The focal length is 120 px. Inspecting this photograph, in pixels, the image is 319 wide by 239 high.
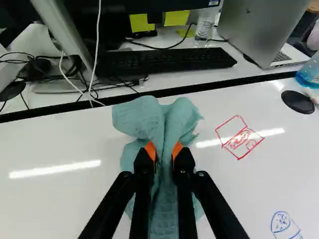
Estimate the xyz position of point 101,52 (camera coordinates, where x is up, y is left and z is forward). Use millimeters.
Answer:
(240, 208, 397)

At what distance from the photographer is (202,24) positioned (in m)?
0.417

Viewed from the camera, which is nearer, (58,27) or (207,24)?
(58,27)

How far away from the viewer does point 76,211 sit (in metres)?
0.191

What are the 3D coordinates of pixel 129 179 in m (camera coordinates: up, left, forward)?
(-0.056, 0.035, 0.121)

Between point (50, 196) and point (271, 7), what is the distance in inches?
26.79

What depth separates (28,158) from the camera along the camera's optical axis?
23.5 centimetres

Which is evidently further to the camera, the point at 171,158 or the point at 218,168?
the point at 218,168

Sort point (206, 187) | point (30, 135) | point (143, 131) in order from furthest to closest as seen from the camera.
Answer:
point (30, 135) → point (143, 131) → point (206, 187)

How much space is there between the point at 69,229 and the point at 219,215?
9.04 inches

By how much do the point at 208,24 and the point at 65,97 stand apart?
1.706ft

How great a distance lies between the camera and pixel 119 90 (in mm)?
341

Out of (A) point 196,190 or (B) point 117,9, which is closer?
(A) point 196,190

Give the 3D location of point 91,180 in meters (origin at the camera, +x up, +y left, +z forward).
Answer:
(-0.104, 0.133, 0.217)

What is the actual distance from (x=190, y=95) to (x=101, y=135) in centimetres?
25.3

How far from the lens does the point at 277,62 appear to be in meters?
0.393

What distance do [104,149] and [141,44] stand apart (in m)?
0.450

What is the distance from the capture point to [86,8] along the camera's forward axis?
0.272 meters

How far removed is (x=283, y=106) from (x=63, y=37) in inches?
21.68

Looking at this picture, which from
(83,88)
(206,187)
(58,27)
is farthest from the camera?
(83,88)

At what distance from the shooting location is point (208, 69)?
39.9cm

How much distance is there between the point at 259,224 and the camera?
0.184 metres

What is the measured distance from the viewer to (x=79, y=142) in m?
0.258
